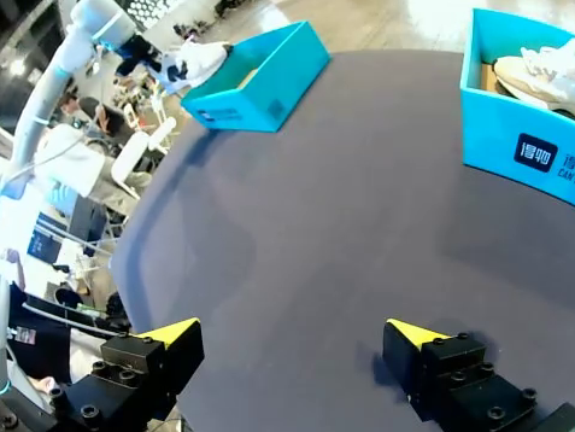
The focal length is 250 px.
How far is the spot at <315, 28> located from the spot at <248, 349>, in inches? ~141 inches
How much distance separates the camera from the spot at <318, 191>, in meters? ~0.43 meters
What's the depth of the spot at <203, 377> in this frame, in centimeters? ~39 centimeters
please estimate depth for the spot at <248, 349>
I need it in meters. ~0.37 meters
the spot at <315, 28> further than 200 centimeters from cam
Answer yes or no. Yes
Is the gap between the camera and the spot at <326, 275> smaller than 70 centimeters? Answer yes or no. Yes
